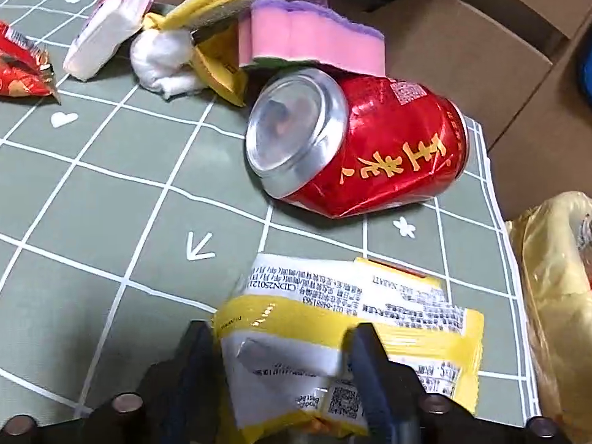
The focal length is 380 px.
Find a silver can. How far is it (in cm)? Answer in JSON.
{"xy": [296, 123], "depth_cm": 15.6}
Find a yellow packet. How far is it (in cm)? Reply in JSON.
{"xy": [279, 333], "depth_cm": 10.9}
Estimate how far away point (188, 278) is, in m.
0.14
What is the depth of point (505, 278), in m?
0.20
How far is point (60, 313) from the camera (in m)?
0.12
